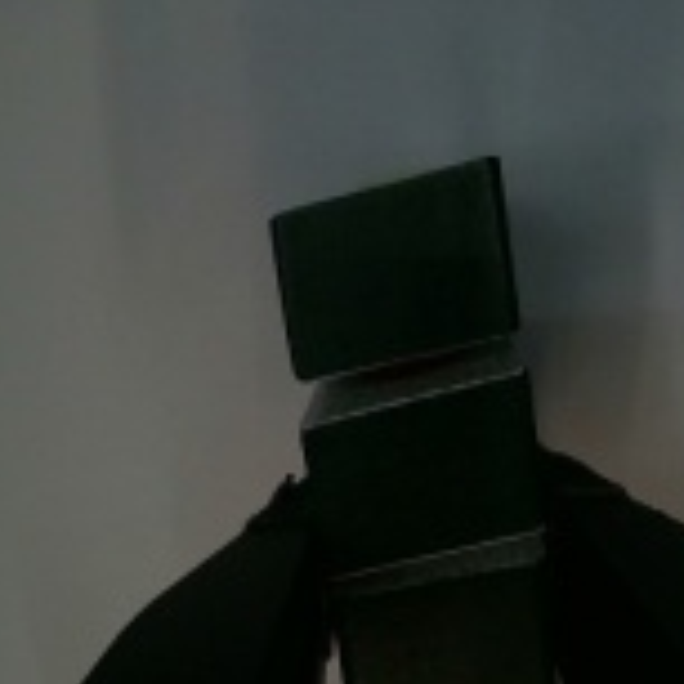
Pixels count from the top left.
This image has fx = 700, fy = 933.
Using depth, how far is the point at (163, 596) from the point at (301, 46)? Tell me briefly.

9.2 cm or so.

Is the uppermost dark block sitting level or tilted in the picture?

It appears tilted in the picture, with its right side higher than its left.

Please estimate how far the spot at (404, 288) lies from the point at (114, 578). Tell me briefly.

Roughly 12.1 cm.

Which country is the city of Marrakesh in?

Marrakesh is in Morocco.

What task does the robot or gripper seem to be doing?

Stacking blocks

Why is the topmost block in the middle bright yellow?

It isn't bright yellow; the topmost block looks very dark, almost black-green.

